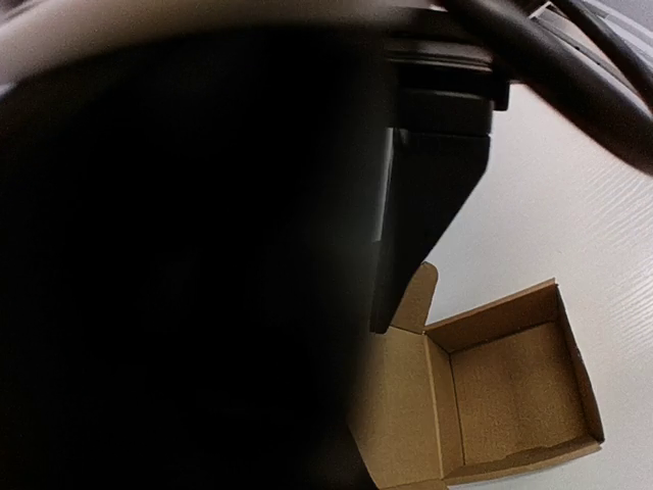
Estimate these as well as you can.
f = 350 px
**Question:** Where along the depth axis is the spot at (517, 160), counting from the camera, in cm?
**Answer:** 29.6 cm

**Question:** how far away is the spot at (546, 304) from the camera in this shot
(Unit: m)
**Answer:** 0.205 m

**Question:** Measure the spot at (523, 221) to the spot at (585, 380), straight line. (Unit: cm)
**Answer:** 14.8 cm

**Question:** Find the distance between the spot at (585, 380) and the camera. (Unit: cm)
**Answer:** 18.1 cm

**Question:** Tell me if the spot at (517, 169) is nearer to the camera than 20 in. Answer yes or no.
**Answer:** yes

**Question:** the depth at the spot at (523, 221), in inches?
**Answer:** 10.8 in

